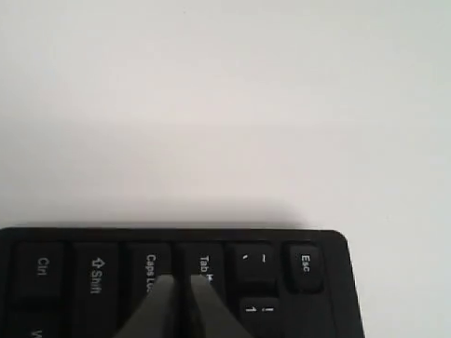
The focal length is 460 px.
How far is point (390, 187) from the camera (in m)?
0.21
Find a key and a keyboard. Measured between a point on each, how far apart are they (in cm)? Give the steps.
Key: at (38, 261), depth ≈ 16.1 cm
Keyboard: at (50, 293), depth ≈ 15.6 cm
Gap across the image ≈ 1.2 cm
Depth gap = 16.1 − 15.6 = 0.5 cm
Total distance = √(gap across the image² + depth gap²) = √(1.2² + 0.5²) = 1.3 cm
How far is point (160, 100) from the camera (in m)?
0.22
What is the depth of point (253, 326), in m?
0.16
